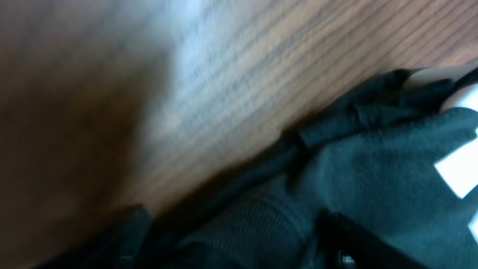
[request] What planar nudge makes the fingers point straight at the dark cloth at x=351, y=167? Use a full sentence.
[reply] The lateral and vertical move bringing the gripper in line with the dark cloth is 4.4cm to the right and 2.0cm up.
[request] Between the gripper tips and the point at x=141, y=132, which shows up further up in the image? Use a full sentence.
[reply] The point at x=141, y=132 is further up in the image.
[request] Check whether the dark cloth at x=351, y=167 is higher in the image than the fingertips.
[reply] Yes.
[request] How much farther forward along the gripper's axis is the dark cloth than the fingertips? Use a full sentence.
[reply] Moving straight along its axis, the tool tip reaches the level of the dark cloth after 0.7cm.
